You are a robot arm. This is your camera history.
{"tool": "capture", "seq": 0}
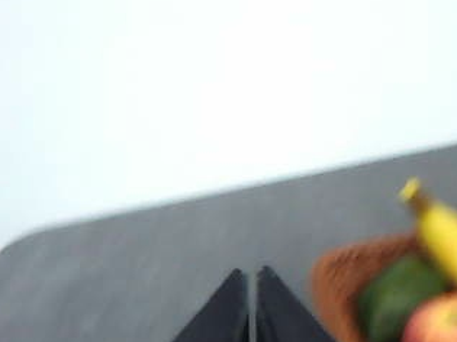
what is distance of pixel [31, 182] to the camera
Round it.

Approximately 0.75 m.

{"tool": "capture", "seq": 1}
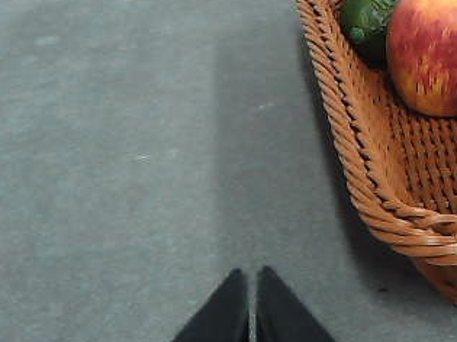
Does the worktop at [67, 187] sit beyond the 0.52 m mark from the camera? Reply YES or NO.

NO.

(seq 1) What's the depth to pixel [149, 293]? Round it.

Approximately 0.29 m.

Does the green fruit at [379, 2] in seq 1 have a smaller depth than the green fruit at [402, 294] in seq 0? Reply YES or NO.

YES.

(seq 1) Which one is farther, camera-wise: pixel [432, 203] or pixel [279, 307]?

Pixel [432, 203].

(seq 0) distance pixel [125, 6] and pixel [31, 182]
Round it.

Approximately 0.23 m.

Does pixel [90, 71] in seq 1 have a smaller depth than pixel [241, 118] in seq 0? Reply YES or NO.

YES.

